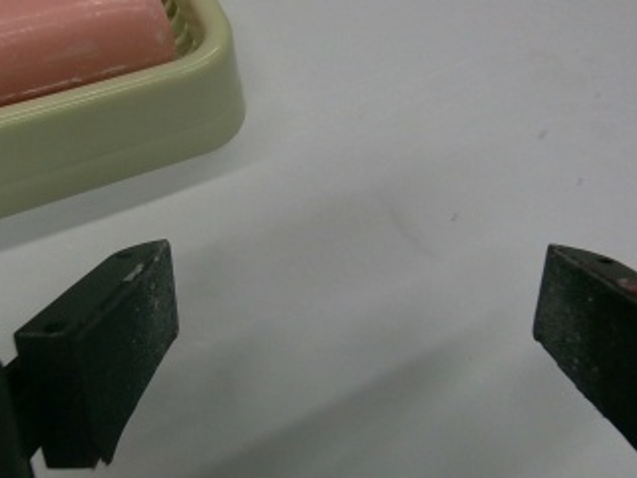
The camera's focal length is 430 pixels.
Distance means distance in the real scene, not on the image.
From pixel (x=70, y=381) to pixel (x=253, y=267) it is 7.1 cm.
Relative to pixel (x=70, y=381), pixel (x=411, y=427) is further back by 5.2 cm.
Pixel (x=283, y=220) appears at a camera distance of 13.7 cm.
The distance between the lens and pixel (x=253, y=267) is 12.9 cm.
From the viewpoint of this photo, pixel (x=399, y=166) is 15.0 cm away.
